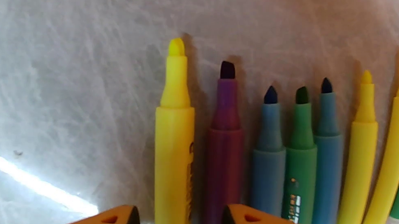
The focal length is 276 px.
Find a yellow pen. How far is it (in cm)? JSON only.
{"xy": [174, 134], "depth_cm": 9.9}
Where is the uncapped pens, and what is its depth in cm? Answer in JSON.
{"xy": [302, 154], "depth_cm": 10.1}
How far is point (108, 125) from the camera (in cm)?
10.9
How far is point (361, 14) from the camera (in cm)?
12.1
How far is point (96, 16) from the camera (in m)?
0.11
